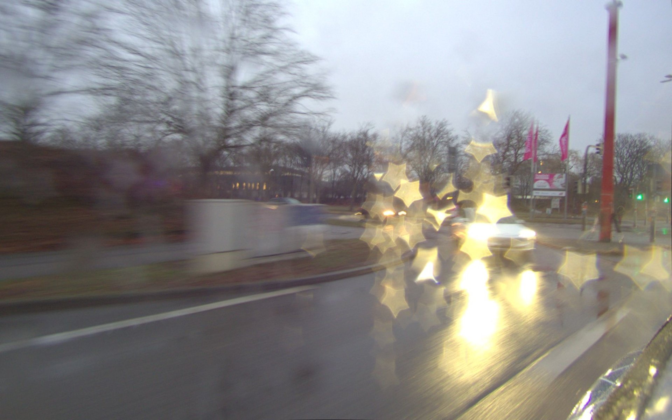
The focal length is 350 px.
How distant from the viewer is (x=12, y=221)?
8.95 meters

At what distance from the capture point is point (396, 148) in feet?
177

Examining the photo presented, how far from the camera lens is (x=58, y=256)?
25.5 ft

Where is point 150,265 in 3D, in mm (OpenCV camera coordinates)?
(-3714, 1171, 7135)

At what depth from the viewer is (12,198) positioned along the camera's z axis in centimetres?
950

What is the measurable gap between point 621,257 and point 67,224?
52.3ft

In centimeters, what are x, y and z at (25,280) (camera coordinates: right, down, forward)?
(-496, 116, 563)

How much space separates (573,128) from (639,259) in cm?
2910

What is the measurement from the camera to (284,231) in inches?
312

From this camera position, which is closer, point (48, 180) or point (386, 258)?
point (386, 258)

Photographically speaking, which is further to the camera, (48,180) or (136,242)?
(48,180)

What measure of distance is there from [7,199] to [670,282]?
52.9ft

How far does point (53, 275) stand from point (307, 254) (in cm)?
468

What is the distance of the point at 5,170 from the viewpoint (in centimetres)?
1059

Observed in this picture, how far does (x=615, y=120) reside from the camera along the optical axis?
1506 centimetres

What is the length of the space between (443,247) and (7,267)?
1161 cm

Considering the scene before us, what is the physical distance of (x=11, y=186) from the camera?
9.71 m

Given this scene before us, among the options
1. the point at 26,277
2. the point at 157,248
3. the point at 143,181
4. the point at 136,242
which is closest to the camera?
the point at 26,277

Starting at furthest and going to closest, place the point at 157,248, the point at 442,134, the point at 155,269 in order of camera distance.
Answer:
1. the point at 442,134
2. the point at 157,248
3. the point at 155,269

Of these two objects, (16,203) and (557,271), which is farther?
(16,203)

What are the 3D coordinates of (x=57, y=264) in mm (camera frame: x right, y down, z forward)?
(-5605, 1151, 7110)

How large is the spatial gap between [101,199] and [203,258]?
6.72 meters

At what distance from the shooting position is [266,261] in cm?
757
